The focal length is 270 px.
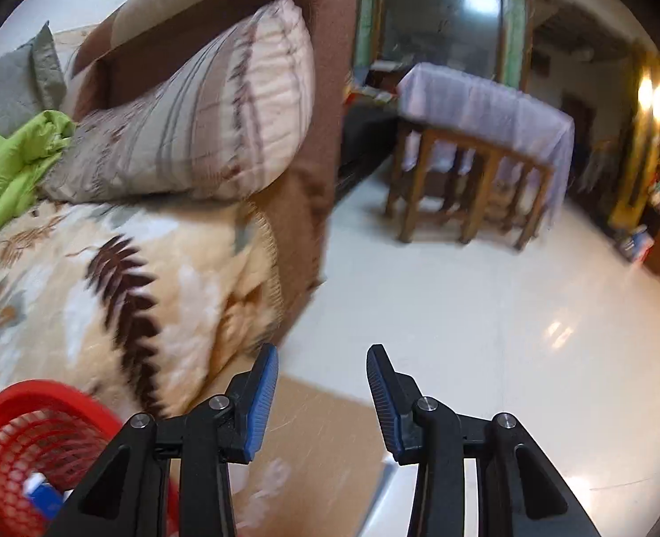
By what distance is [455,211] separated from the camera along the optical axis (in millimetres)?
1150

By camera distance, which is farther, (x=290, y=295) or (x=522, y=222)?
(x=522, y=222)

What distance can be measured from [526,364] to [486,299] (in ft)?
0.927

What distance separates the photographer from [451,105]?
3.701 feet

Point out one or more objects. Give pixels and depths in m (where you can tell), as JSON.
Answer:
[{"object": "brown mat", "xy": [326, 439], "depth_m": 0.223}, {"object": "pale cloth", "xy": [481, 120], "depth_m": 1.108}, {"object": "white floor", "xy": [504, 328], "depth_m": 0.728}, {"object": "basket", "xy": [29, 444]}]

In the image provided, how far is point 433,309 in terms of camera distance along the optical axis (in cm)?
78.5

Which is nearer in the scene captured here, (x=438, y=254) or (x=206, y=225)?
(x=206, y=225)

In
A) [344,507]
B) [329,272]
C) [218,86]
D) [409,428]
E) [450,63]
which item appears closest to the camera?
[409,428]

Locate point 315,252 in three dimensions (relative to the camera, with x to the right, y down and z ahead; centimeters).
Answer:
(-2.2, -2.4, 41.2)

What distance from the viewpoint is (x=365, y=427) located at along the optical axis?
0.240 meters

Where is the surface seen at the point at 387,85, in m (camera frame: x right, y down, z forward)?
(0.562, -1.766, 2.157)

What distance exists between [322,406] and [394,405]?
20.1 centimetres

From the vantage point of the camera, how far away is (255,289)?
0.930 ft

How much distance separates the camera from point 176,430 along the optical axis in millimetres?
62

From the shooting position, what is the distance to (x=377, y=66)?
2.085 meters

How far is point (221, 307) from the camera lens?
0.771 feet

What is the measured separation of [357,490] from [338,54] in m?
0.598

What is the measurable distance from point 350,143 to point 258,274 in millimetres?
1076
